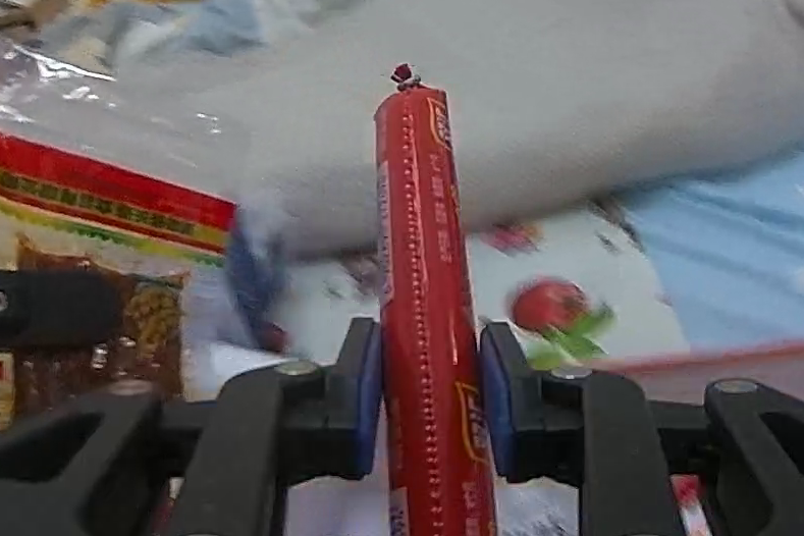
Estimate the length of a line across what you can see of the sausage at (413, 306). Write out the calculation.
Real size ≈ 1.7 cm
Opposite edges: (381, 308), (472, 303)
Size in pixels = sqrt((472 - 381)^2 + (308 - 303)^2) = 91 px
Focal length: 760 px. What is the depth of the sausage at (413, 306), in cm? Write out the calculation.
Depth = focal length * real size / size in pixels = 760 * 1.7 / 91 = 14.2 cm
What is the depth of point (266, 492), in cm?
6.7
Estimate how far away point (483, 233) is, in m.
0.73
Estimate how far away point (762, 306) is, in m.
0.57
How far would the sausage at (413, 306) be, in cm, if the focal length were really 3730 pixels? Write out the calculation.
Depth = focal length * real size / size in pixels = 3730 * 1.7 / 91 = 69.7 cm
